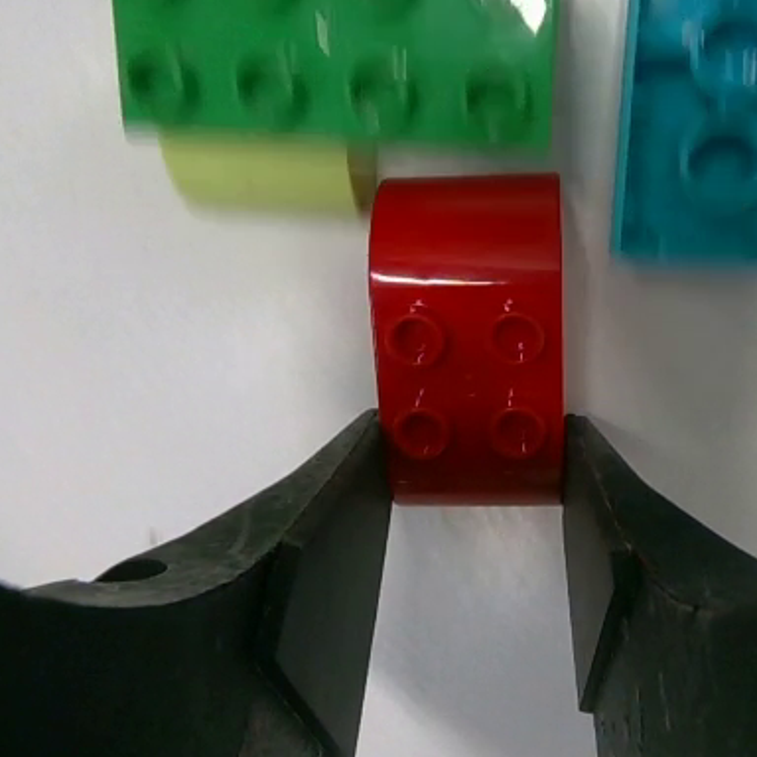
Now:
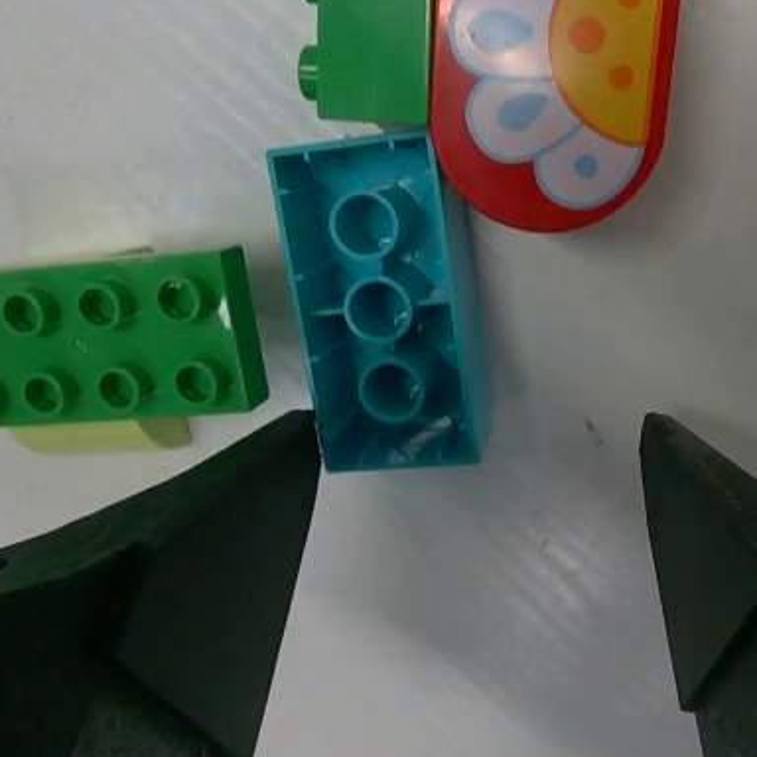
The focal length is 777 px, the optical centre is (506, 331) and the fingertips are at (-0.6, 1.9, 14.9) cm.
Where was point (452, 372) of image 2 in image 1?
out of view
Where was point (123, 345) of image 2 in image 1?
[390, 36]
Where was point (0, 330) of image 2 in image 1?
out of view
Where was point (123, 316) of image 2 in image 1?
out of view
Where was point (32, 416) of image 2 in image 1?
[237, 120]
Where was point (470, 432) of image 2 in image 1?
out of view
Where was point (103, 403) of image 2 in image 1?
[348, 114]
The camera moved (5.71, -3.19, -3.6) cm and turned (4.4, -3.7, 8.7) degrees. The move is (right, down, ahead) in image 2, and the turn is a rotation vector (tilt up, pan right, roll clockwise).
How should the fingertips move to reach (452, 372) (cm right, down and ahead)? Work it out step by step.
Match in image 1: out of view, so can't triangulate
Estimated depth ≈ 14.7 cm
Right of the camera = (x − centre x) × depth / focal length = (452 − 506) × 14.7 / 777 = -1.0 cm
Down from the camera = (y − centre y) × depth / focal length = (372 − 331) × 14.7 / 777 = 0.8 cm
From the fingertips = (right, down, depth) − fingertips = (-1.0, 0.8, 14.7) − (-0.6, 1.9, 14.9) = (-0.4, -1.1, -0.2) cm
Between the fingers? maybe
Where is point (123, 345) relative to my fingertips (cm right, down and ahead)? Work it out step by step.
Match in image 1: (390, 36)
Lens distortion: small
With the camera's turn undone = (390, 36) rotated by (-4.4, 3.7, -8.7) degrees = (406, 121)
Disparity in x = 406 − 123 = 283 px
Pixels from centre = 406 − 506 = -100 px
Depth = (focal length × move right − pixels from centre × move ahead) / disparity = (777 × 5.71 − (-100) × (-3.6)) / 283 = (4436.67 − 360) / 283 = 4076.67 / 283 = 14.4 cm
Right of the camera = (x − centre x) × depth / focal length = (123 − 506) × 14.4 / 777 = -7.1 cm
Down from the camera = (y − centre y) × depth / focal length = (345 − 331) × 14.4 / 777 = 0.3 cm
From the fingertips = (right, down, depth) − fingertips = (-7.1, 0.3, 14.4) − (-0.6, 1.9, 14.9) = (-6.5, -1.6, -0.5) cm
Between the fingers? no
